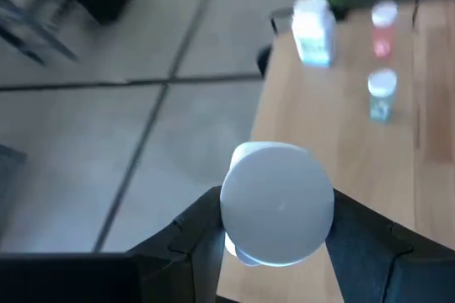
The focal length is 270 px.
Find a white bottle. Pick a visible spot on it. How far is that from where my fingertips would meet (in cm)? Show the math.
Where the fingertips would meet: pixel (278, 201), depth ≈ 11.0 cm
White bottle: pixel (314, 22), depth ≈ 32.6 cm
Ahead = object depth − fingertip depth = 32.6 − 11.0 = 21.6 cm
Right of the fingertips ≈ 6.3 cm
Down from the fingertips ≈ -17.7 cm
Straight-line distance = √(ahead² + right² + down²) = √(21.6² + 6.3² + (-17.7)²) = 28.6 cm
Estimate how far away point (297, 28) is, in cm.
34.1
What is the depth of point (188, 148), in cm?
165.1
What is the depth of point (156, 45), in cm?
225.1
